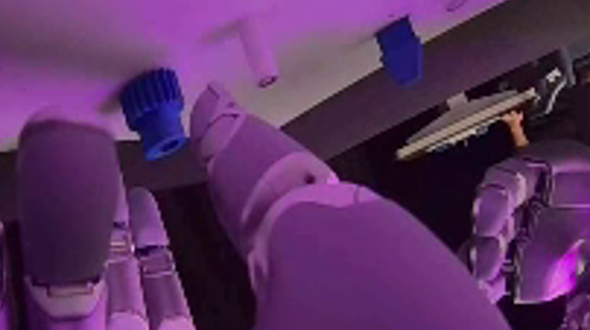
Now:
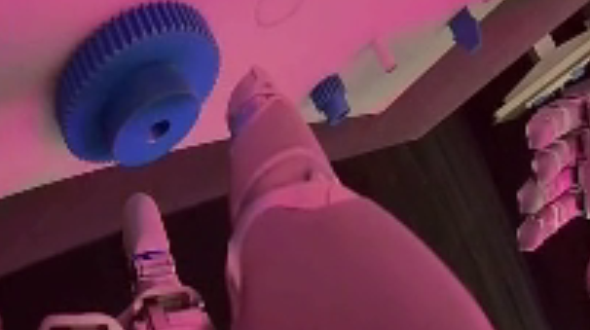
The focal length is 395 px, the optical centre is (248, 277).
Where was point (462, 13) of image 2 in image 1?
[401, 24]
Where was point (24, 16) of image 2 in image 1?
out of view
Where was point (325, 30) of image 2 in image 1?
out of view
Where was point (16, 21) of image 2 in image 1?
out of view
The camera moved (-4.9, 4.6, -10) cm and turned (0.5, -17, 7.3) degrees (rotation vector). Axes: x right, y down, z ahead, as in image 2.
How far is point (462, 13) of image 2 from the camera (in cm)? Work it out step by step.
Match in image 1: (401, 24)
Lens distortion: too large to triangulate
Depth: about 24.7 cm
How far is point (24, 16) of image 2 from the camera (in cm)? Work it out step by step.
Match in image 1: out of view, so can't triangulate
Depth: about 8.3 cm
